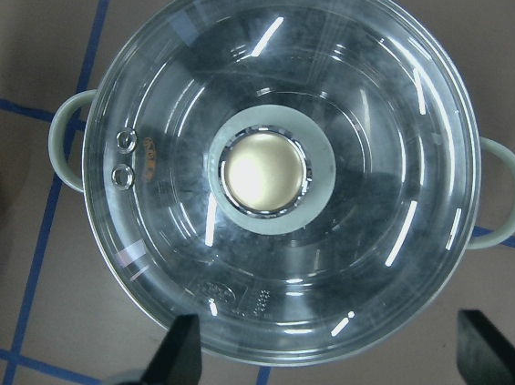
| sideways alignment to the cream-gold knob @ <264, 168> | left 1.0 inches |
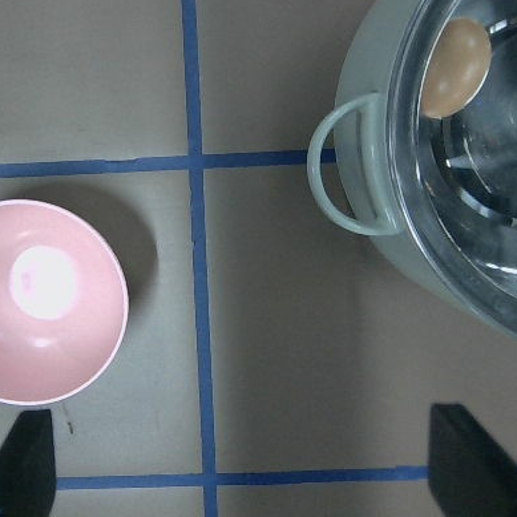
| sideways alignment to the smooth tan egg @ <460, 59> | right 5.5 inches |
